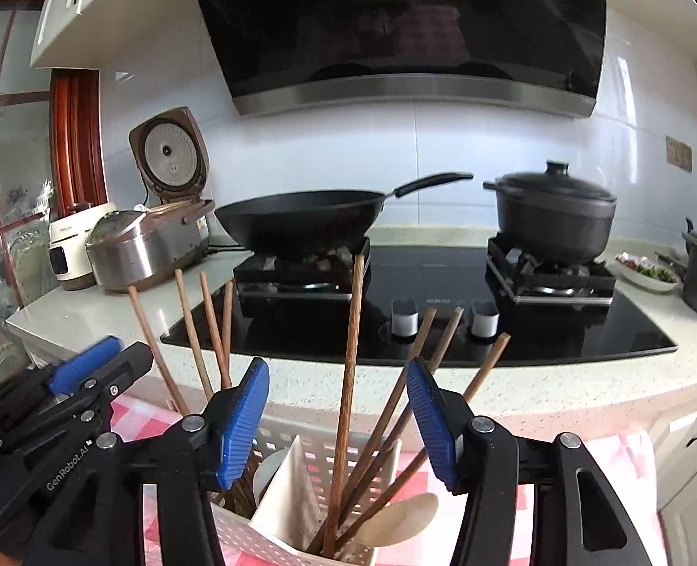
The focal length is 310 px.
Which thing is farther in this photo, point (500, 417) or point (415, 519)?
point (500, 417)

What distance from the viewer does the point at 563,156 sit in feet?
2.09

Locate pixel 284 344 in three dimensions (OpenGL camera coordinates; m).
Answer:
(-0.082, -0.079, -0.383)

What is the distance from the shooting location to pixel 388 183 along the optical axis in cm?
76.9

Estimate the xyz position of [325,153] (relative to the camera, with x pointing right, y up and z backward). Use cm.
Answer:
(-5.8, 34.2, -76.3)

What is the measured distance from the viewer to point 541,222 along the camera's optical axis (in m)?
0.39

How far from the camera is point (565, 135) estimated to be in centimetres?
61.2

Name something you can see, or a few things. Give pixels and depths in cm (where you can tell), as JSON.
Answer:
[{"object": "holder", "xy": [314, 458], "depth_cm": 20.4}, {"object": "chopsticks", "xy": [346, 409]}]

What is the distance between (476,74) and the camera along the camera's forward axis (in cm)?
51.9

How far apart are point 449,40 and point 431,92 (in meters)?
0.14

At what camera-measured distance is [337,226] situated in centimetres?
44.7

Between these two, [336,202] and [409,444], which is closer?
[409,444]

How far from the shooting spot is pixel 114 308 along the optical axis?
52.4 cm

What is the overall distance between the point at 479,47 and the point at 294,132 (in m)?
0.52

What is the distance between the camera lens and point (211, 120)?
2.501 feet

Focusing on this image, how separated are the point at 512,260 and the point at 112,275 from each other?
0.82 meters

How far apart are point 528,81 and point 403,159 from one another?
0.39 metres

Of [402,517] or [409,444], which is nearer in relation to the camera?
[402,517]
